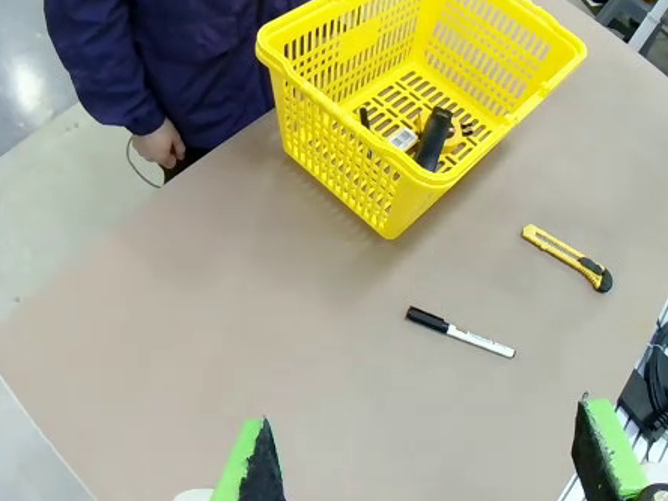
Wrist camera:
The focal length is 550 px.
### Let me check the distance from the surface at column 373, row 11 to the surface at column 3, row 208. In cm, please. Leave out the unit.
147

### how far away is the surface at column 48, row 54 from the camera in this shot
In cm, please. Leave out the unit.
189

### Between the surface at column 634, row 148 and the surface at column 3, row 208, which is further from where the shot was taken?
surface at column 3, row 208

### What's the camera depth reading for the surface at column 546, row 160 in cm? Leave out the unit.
77

